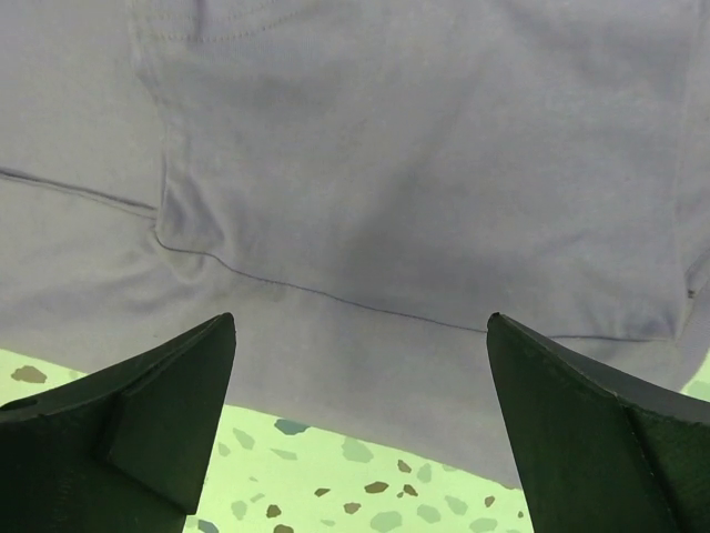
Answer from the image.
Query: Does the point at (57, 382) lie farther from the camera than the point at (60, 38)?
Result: yes
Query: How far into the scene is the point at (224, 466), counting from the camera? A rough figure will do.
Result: 10 in
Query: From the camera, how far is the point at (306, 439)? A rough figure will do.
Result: 9 in
